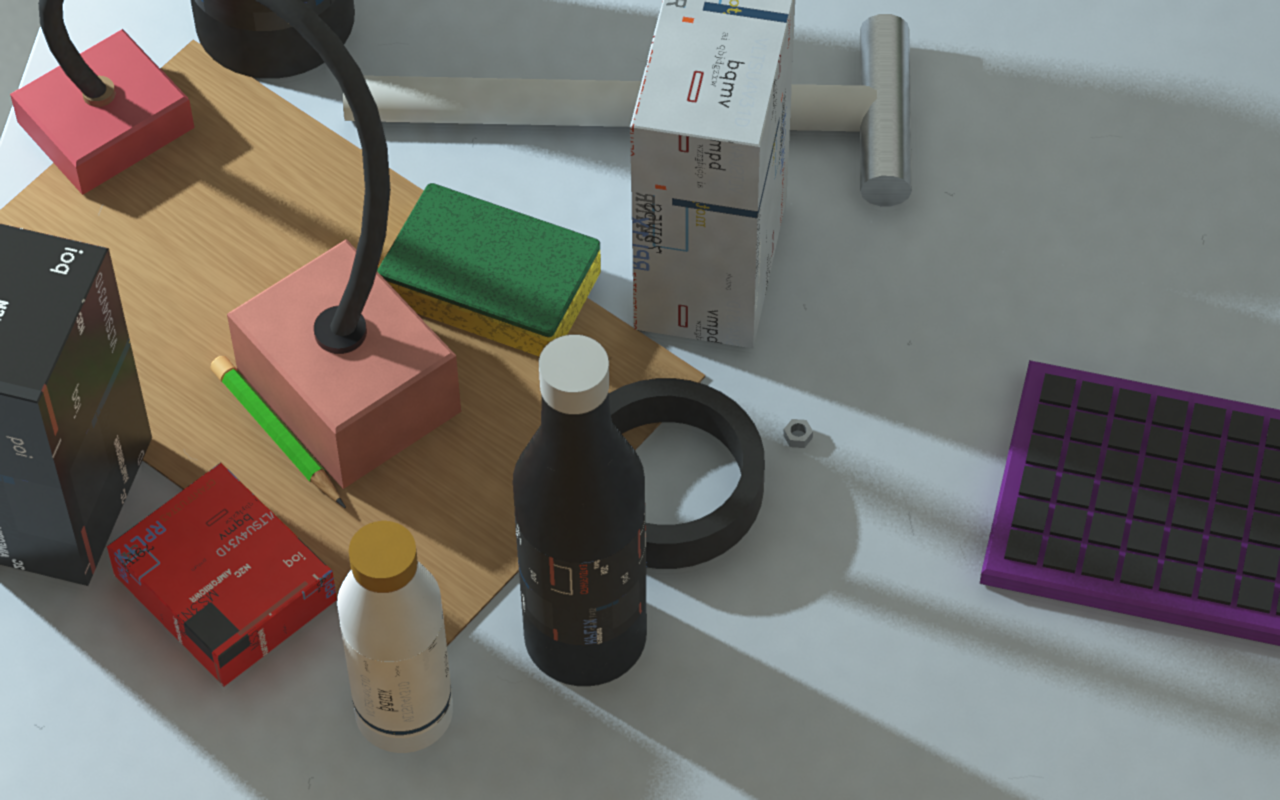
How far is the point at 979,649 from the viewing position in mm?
1669

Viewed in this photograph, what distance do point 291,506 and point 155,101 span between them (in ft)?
0.82

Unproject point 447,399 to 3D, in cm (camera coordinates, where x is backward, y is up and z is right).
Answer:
(-172.6, 0.0, -9.6)

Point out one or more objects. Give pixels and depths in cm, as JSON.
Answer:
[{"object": "sponge", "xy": [491, 269], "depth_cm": 176.2}, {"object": "bottle", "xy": [394, 641], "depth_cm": 155.4}]

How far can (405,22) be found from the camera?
1.89m

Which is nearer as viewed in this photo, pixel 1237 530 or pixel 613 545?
pixel 613 545

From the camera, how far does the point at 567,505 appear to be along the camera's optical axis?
1.53m

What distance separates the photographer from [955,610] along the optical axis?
1682 mm

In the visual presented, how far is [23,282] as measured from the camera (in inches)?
62.73

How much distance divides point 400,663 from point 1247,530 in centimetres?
42.8

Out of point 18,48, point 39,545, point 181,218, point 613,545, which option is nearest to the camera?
point 613,545

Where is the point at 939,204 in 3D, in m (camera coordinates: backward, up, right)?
(-1.820, 0.103, 0.158)

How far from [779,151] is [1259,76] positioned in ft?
0.99

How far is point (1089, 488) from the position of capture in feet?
5.58

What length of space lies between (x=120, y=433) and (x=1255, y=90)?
639mm

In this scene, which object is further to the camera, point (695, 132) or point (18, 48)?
point (18, 48)

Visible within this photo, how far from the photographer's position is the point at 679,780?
1.63m

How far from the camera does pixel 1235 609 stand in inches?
65.53
